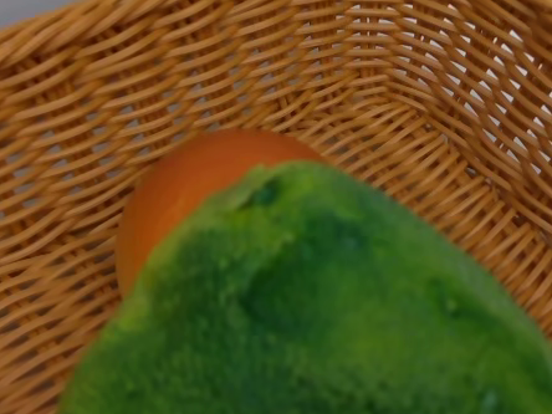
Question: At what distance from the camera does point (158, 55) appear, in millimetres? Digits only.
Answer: 236

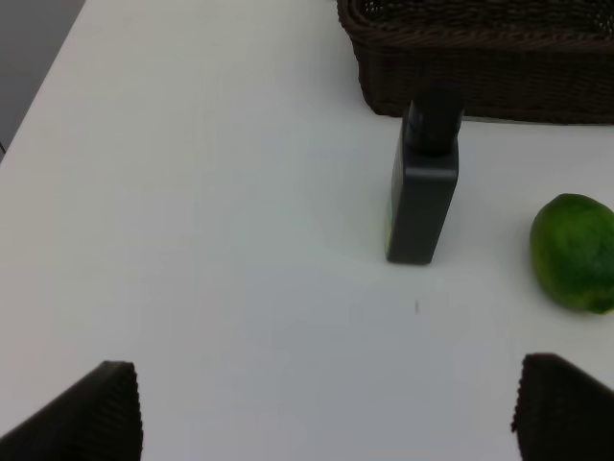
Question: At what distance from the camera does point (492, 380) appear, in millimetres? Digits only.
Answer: 384

